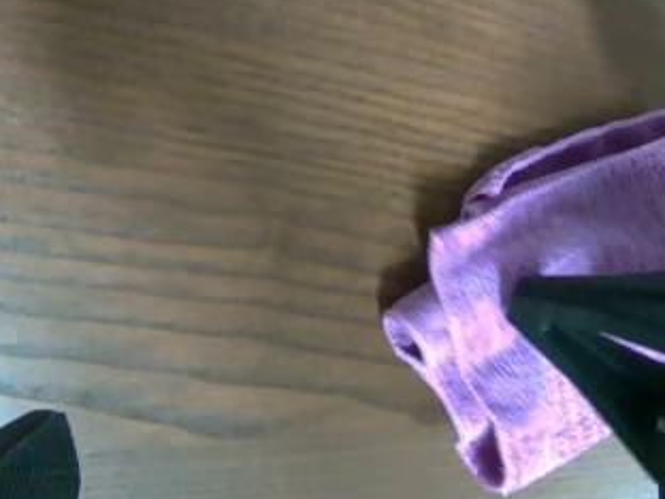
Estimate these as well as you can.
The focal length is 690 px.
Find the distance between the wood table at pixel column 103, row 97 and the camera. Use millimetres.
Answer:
222 mm
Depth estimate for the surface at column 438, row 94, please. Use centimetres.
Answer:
27.2 cm
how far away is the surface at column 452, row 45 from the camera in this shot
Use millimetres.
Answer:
271 mm
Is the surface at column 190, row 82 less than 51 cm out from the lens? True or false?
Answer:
True
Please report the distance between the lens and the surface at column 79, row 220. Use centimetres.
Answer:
22.5 cm
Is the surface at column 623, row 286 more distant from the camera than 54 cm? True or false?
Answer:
False
